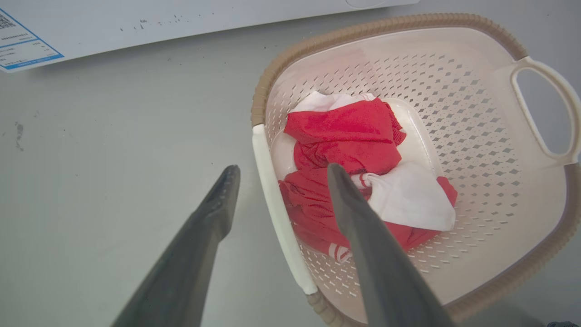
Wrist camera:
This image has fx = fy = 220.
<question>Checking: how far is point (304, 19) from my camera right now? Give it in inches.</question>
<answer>It's about 14.6 inches away.</answer>
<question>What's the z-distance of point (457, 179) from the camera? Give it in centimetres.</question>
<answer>31.7 centimetres.</answer>
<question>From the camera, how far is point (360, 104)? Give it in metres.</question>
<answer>About 0.301 metres from the camera.</answer>
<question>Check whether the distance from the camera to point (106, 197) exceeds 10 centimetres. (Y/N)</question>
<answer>Y.</answer>
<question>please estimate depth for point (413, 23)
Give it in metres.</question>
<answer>Maybe 0.208 metres.</answer>
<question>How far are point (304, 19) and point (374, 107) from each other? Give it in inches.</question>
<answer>Straight line: 7.9 inches.</answer>
